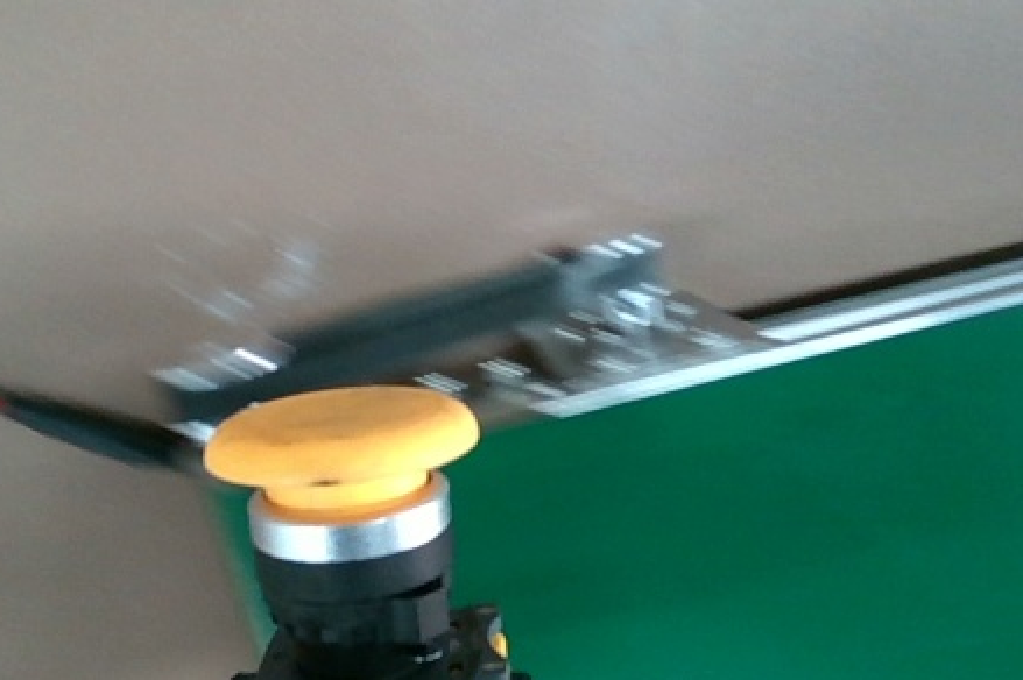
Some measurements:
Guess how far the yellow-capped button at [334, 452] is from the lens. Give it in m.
The yellow-capped button at [334, 452] sits about 0.122 m away.
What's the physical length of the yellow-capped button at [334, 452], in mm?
Probably 38 mm.
